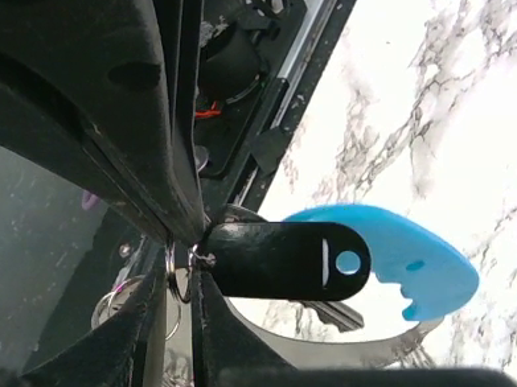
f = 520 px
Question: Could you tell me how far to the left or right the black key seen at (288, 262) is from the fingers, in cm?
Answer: Right 3.2 centimeters

